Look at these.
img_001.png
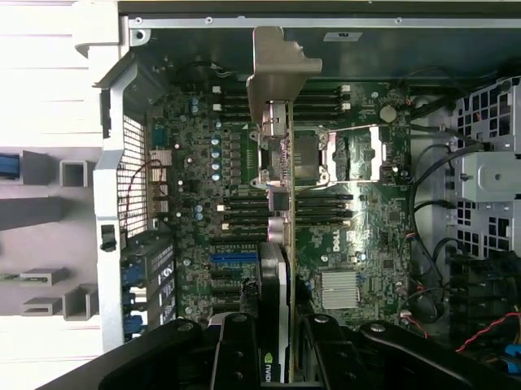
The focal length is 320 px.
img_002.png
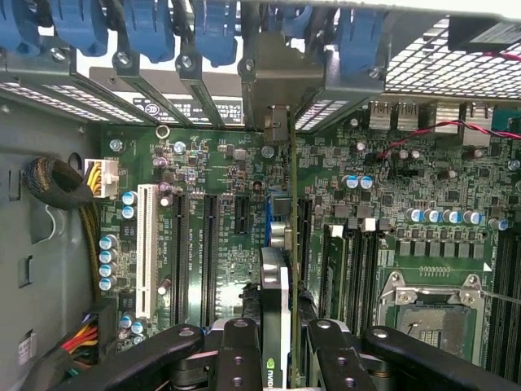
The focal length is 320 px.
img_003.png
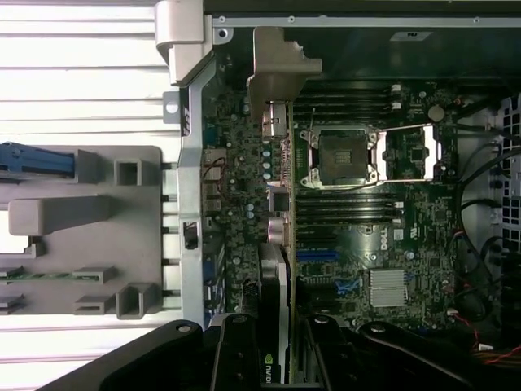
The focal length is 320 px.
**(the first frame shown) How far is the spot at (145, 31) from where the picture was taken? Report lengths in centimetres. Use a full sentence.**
The distance from the camera to the spot at (145, 31) is 22.7 cm.

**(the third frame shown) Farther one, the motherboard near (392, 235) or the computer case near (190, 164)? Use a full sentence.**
Checking the motherboard near (392, 235) against the computer case near (190, 164), the farther from the camera turns out to be the motherboard.

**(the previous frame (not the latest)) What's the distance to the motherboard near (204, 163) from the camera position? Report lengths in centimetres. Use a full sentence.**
The distance between the lens and the motherboard near (204, 163) is 21.3 cm.

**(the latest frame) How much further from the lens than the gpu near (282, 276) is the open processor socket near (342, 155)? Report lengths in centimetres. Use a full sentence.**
With the gpu near (282, 276) set to zero depth, the open processor socket near (342, 155) sits at 24.9 cm.

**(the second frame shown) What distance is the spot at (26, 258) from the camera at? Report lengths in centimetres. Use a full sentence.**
The camera is separated from the spot at (26, 258) by 15.6 cm.

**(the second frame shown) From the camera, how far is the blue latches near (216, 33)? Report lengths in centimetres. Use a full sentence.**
The blue latches near (216, 33) lies at roughly 9.0 cm from the camera.

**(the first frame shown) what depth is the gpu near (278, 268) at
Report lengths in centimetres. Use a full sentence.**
Seen from the camera, the gpu near (278, 268) lies at a depth of 13.3 cm.

